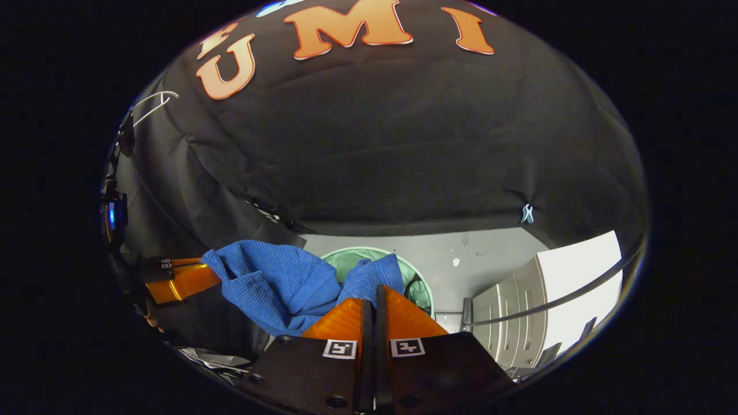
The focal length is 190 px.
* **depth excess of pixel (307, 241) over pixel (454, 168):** 0.488 metres.
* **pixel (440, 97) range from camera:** 0.481 metres.
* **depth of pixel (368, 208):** 0.962 metres.
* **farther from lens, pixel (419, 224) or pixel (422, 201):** Pixel (419, 224).
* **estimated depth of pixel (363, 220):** 1.054 metres.
